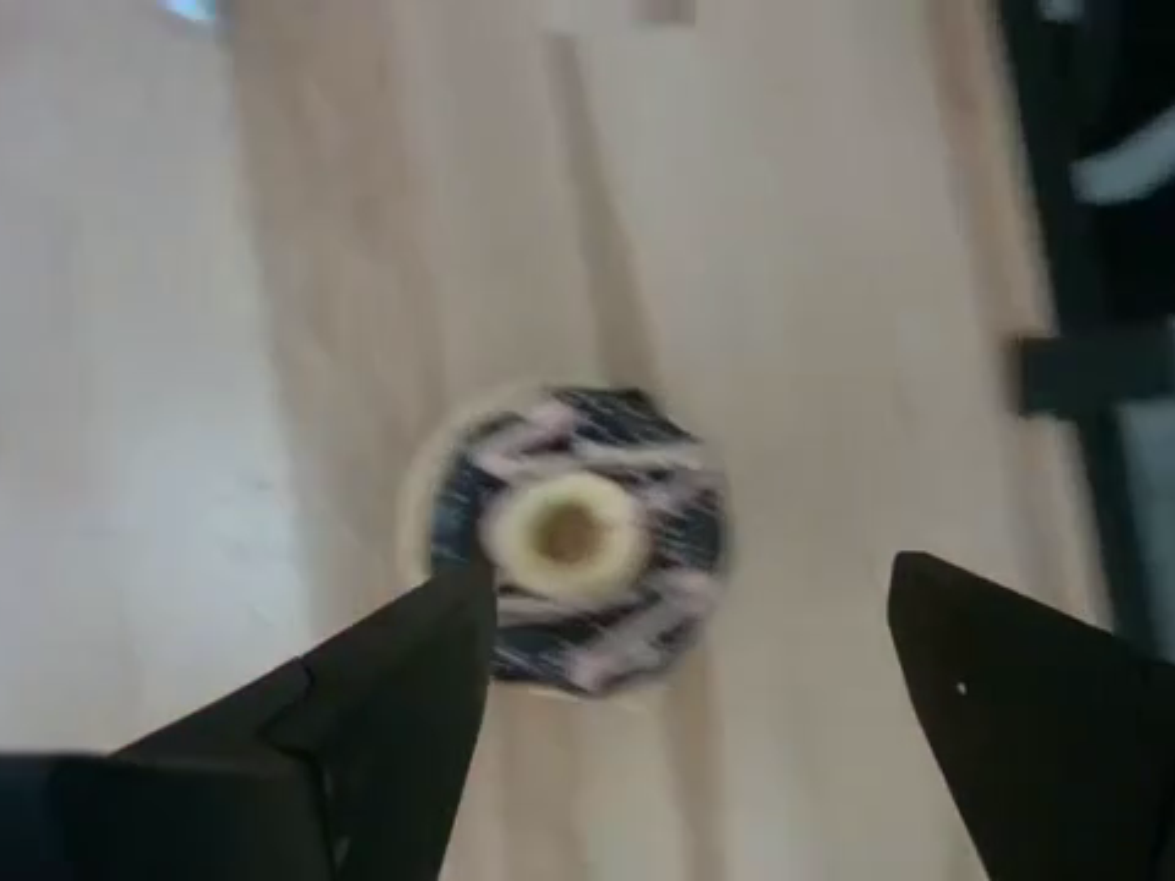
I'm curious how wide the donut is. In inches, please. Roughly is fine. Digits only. 4
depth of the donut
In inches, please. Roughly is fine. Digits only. 8
